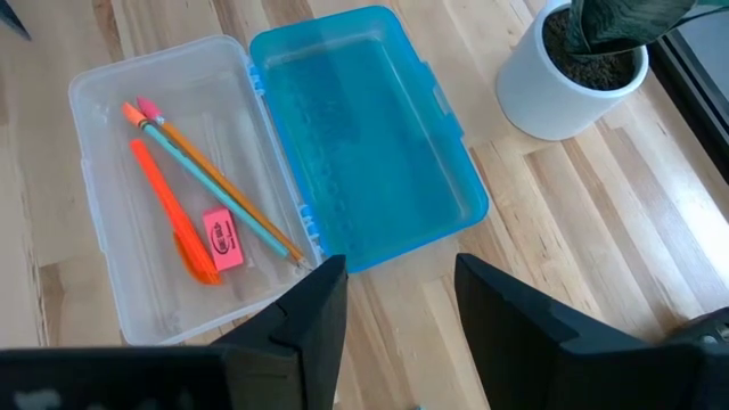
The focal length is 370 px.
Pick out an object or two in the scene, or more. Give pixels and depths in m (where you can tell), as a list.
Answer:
- blue lid (365, 138): 0.324 m
- pencil (216, 188): 0.288 m
- red eraser (223, 242): 0.277 m
- clear tray (171, 181)
- orange pen (180, 216): 0.280 m

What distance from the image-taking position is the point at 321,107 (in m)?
0.328

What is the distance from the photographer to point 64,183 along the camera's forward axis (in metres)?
0.286

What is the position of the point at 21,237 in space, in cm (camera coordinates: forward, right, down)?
(27.1, -26.1, 2.3)

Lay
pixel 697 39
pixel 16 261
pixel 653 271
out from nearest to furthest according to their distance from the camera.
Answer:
pixel 16 261, pixel 653 271, pixel 697 39

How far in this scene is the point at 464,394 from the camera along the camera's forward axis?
0.273m

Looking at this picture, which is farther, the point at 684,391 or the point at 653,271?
the point at 653,271

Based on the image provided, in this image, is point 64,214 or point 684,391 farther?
point 64,214

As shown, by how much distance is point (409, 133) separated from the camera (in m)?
0.329

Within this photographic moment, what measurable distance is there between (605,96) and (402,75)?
166 millimetres

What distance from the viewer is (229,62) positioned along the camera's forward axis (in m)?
0.311

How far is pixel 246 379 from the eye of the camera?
3.9 cm

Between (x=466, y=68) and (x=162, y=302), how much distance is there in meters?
0.333

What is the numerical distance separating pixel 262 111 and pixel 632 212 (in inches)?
13.18

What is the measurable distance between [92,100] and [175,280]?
155 millimetres

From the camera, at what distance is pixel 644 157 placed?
1.151 feet

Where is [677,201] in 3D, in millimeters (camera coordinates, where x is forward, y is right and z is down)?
(340, 284, -5)

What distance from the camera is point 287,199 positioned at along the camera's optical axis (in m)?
0.292
